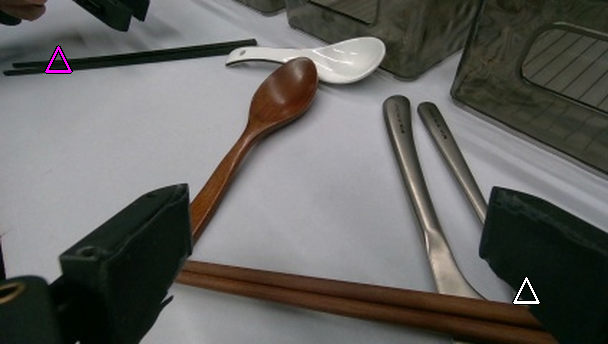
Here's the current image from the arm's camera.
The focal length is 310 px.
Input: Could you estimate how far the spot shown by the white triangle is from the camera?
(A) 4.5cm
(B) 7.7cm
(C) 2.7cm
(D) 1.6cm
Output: (B)
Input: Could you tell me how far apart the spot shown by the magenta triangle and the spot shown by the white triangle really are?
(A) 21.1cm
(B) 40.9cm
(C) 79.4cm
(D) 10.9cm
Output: (B)
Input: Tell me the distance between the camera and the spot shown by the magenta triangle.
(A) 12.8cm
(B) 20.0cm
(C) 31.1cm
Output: (C)
